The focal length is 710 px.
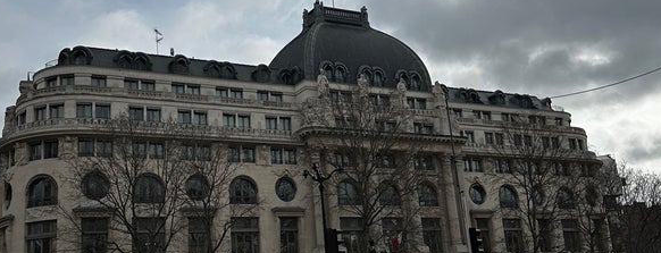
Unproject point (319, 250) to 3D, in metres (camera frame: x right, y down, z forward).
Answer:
(-0.96, 10.92, 62.39)

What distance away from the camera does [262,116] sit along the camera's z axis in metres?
66.1

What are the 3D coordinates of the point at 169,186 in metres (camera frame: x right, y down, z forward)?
(-12.99, 4.87, 56.73)

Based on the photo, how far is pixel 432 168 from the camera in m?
71.6

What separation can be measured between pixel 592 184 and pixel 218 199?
34829mm

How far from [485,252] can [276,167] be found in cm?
2364

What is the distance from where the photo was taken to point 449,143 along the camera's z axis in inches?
2836

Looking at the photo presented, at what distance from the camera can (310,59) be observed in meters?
71.0

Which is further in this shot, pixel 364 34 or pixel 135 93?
pixel 364 34

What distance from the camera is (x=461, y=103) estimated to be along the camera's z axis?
78497mm

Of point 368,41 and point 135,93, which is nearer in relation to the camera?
point 135,93

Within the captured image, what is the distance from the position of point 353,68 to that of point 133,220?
31830 mm

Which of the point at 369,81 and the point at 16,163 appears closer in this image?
the point at 16,163

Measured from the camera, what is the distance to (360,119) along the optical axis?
56.9 m

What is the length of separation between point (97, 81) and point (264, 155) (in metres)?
16.1

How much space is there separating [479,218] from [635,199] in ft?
50.6

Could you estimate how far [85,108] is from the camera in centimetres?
5881

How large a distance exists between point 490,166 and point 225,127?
30186 mm

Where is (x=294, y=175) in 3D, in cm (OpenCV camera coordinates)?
(-332, 453, 6549)

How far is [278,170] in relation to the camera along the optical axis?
64932 millimetres

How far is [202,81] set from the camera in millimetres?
65098
